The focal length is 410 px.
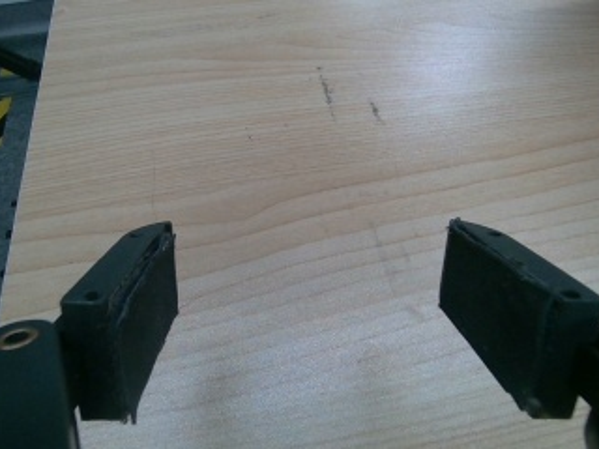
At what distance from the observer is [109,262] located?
7.7 cm

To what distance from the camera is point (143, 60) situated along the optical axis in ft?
0.749

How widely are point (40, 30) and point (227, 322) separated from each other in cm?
142.9

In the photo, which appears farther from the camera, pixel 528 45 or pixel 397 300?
pixel 528 45

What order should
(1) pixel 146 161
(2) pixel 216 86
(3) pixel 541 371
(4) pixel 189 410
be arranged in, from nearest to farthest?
(3) pixel 541 371 → (4) pixel 189 410 → (1) pixel 146 161 → (2) pixel 216 86

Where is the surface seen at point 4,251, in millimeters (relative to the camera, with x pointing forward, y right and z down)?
(823, -635, 59)

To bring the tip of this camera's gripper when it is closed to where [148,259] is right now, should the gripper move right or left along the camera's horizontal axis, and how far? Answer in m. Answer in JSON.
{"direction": "left", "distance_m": 0.032}

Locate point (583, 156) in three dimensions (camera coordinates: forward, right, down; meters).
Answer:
(0.201, 0.133, -0.032)

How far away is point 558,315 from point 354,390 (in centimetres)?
8.4

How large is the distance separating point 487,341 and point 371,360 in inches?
2.49

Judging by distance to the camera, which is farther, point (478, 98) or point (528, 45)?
point (528, 45)

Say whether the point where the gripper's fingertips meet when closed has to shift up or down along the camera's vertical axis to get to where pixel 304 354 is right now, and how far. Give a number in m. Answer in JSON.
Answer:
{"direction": "down", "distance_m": 0.039}

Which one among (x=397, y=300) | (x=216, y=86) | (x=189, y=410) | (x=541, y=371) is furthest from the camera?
(x=216, y=86)

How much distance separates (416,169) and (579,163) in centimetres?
7.6

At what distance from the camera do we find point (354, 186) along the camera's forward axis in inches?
7.32

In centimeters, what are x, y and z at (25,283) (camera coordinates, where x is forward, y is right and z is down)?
(15.3, -10.9, 2.4)

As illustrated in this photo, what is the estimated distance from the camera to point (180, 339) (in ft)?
0.478

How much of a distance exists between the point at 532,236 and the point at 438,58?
0.384 feet

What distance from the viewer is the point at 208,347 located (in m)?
0.145

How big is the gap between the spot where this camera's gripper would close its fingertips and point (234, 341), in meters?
0.054

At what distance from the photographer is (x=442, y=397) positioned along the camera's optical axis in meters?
0.140

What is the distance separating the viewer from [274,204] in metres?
0.179

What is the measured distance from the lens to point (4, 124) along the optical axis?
3.342ft

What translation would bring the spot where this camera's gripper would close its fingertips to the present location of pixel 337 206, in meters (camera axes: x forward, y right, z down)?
(0.066, 0.016, -0.015)

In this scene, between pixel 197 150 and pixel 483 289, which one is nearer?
pixel 483 289

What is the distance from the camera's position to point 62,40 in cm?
23.6

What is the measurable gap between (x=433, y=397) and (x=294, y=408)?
47 millimetres
